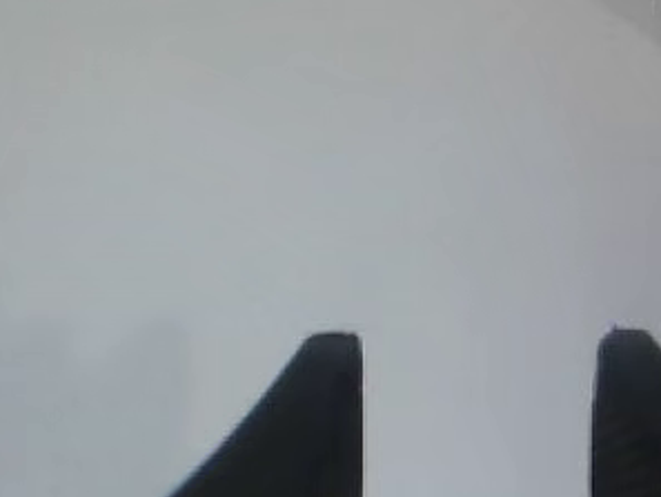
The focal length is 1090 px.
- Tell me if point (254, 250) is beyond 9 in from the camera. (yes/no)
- yes
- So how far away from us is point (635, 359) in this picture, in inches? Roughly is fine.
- I'd say 4 in.
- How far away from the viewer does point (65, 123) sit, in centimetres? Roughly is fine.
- Point (65, 123) sits about 41 cm away.
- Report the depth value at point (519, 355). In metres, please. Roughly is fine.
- 0.35 m.
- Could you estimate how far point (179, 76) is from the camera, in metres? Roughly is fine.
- About 0.41 m from the camera.
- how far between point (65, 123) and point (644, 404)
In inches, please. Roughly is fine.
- My estimate is 13 in.
